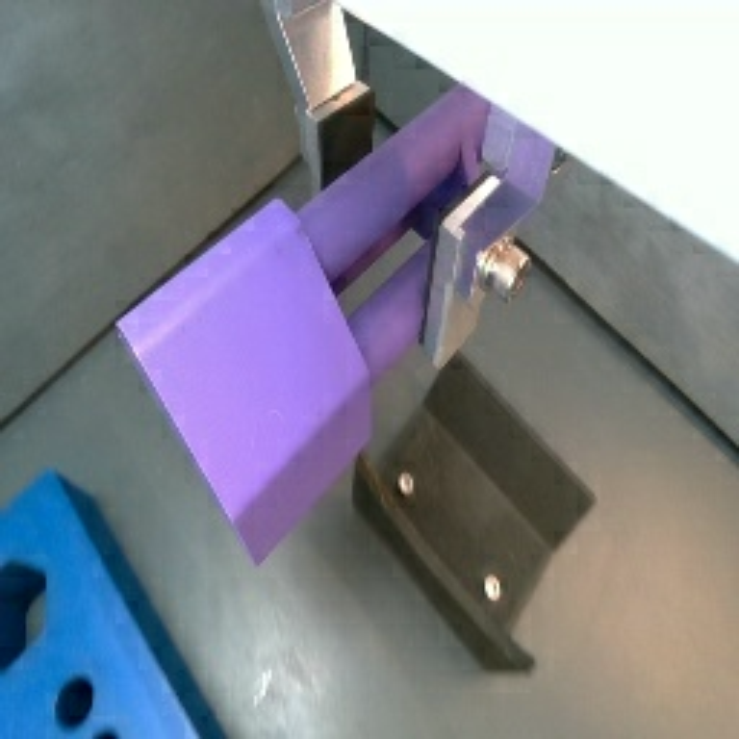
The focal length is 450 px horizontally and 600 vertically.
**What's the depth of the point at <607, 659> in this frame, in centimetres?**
approximately 29.1 cm

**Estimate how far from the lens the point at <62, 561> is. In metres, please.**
approximately 0.251 m

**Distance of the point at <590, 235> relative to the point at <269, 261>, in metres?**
approximately 0.337 m

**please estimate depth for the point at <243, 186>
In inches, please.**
approximately 15.4 in

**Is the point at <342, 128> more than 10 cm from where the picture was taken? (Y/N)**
Y

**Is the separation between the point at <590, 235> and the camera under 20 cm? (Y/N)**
N

